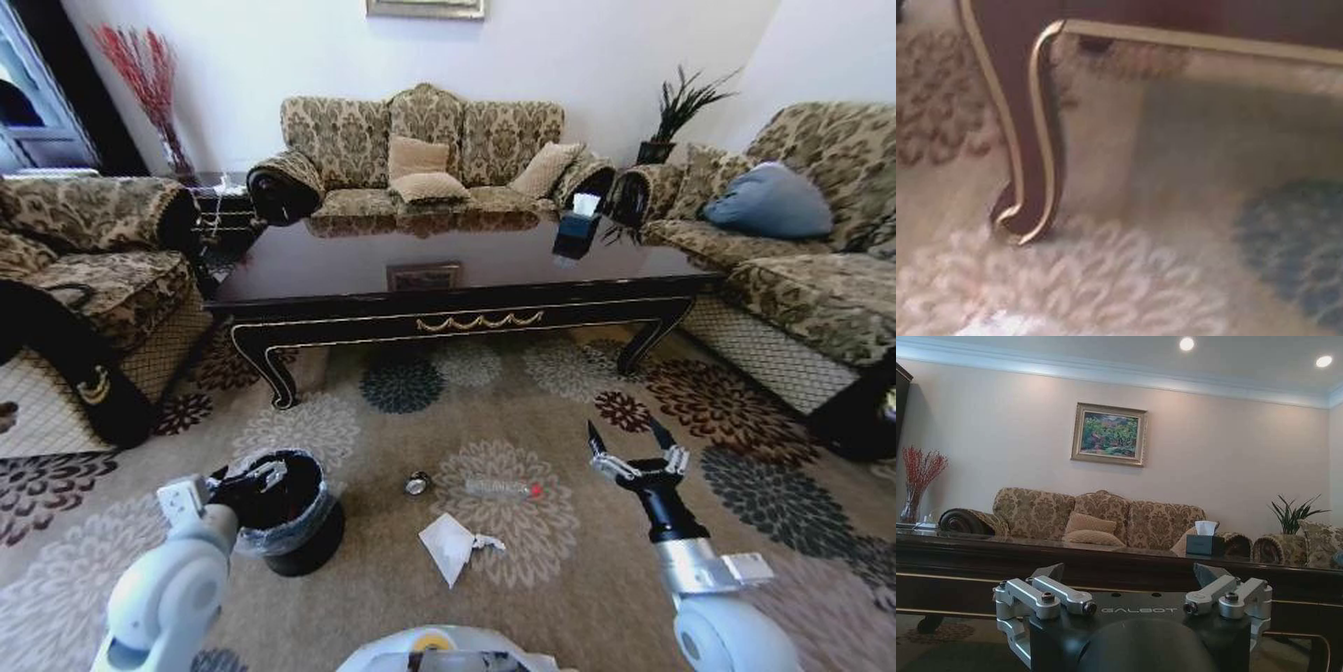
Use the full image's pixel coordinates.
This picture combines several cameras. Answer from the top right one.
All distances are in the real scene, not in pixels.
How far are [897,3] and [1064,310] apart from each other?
0.995 metres

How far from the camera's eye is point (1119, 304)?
74.9cm

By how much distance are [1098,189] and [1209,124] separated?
32.1 cm

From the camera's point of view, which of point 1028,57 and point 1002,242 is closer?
point 1028,57

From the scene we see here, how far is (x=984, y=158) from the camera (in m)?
1.000

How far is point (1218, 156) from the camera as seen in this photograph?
1080 mm

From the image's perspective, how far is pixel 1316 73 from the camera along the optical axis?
143.0 cm

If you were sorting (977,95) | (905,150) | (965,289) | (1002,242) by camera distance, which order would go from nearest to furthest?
(965,289)
(1002,242)
(905,150)
(977,95)

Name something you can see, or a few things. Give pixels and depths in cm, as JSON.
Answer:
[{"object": "curved table leg", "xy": [1029, 108], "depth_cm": 71.4}]

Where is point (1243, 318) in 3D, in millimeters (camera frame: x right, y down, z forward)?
(153, 188, 754)

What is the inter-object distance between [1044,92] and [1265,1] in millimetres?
257

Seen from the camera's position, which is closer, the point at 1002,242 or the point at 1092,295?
the point at 1092,295

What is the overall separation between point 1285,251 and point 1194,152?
0.274 meters

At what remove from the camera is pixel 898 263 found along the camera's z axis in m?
0.764

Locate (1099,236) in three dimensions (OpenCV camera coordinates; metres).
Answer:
(-0.029, 0.098, 0.860)

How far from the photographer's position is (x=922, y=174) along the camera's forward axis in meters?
0.939

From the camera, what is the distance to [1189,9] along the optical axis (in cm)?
63.1

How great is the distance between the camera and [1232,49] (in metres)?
0.652
